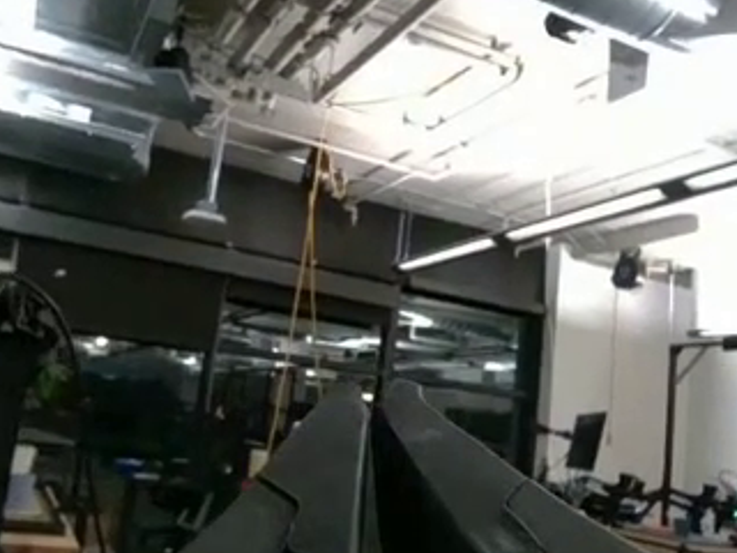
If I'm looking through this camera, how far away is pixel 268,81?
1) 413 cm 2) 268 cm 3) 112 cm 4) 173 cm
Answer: 1
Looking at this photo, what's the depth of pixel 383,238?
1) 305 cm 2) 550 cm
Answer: 2
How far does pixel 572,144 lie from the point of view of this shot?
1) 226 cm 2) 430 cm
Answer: 2
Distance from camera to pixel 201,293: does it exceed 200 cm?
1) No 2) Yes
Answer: 2
